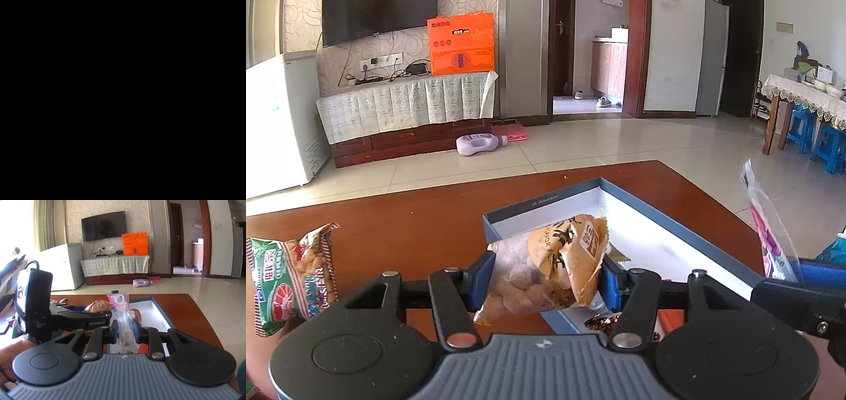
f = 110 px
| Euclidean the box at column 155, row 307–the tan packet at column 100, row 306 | 0.7 ft |
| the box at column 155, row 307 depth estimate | 1.3 ft |
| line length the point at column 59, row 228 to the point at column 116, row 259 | 5.7 ft |
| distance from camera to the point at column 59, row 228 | 6.7 ft |
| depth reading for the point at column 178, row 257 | 10.3 ft |
